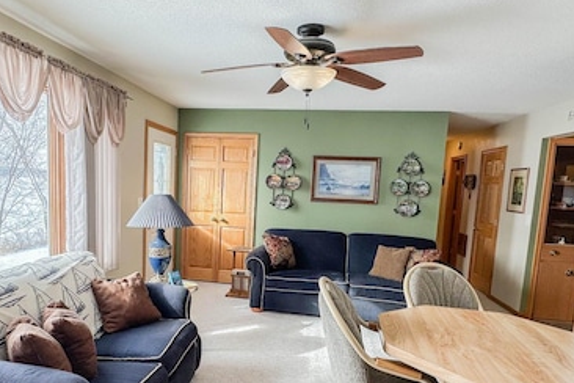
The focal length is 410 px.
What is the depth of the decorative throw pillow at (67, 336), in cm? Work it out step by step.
Edges: (48, 306), (95, 376)
Real size ≈ 40.8 cm
Apparent size = √((95 - 48)² + (376 - 306)²) = 84 px
Distance = focal length · real size / apparent size = 410 · 40.8 / 84 = 199.1 cm
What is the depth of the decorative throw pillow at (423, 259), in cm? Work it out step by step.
Edges: (408, 262), (440, 254)
Real size ≈ 36.3 cm
Apparent size = √((440 - 408)² + (262 - 254)²) = 33 px
Distance = focal length · real size / apparent size = 410 · 36.3 / 33 = 451.0 cm
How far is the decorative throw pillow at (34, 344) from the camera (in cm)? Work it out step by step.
Edges: (5, 351), (70, 362)
Real size ≈ 27.6 cm
Apparent size = √((70 - 5)² + (362 - 351)²) = 66 px
Distance = focal length · real size / apparent size = 410 · 27.6 / 66 = 171.5 cm
